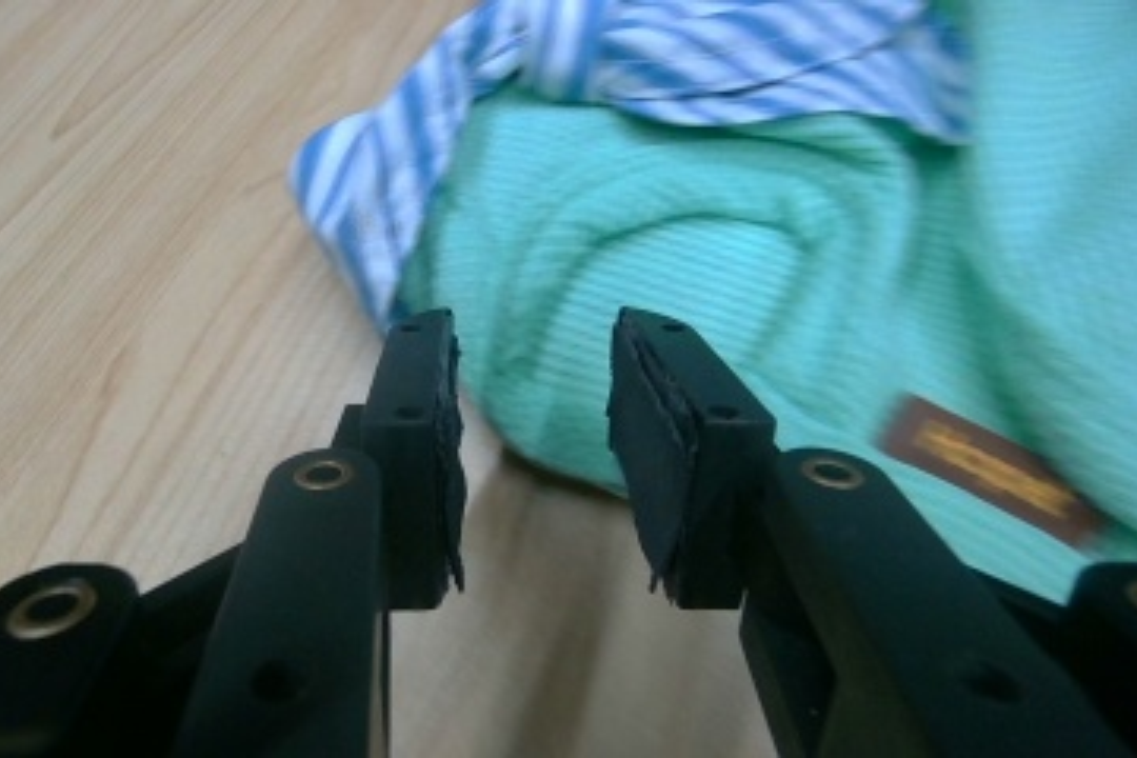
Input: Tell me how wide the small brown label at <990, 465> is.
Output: 10 mm
